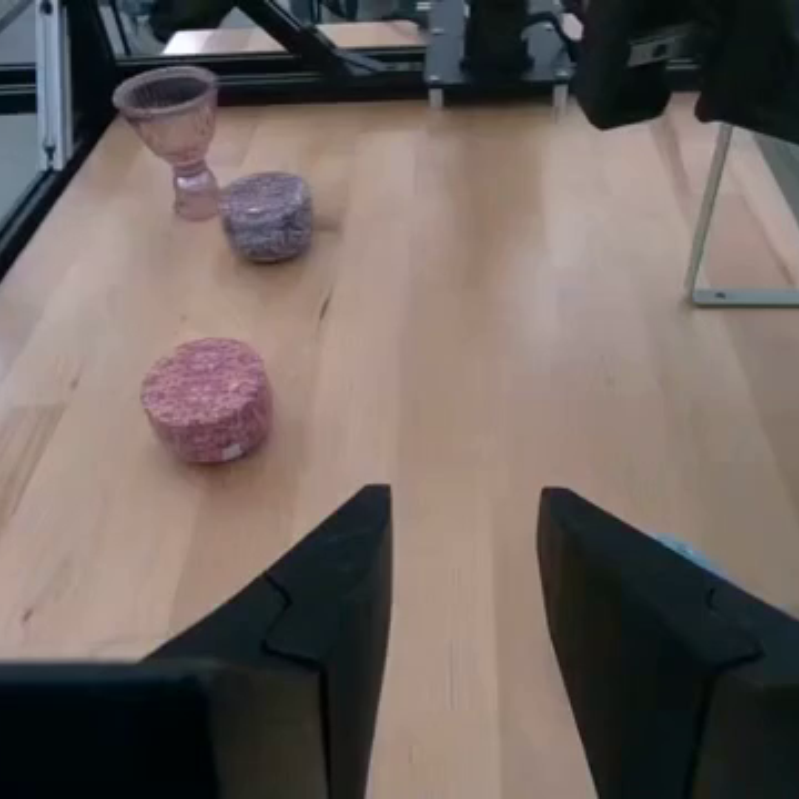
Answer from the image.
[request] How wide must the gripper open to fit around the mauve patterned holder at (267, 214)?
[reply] 0.057 m
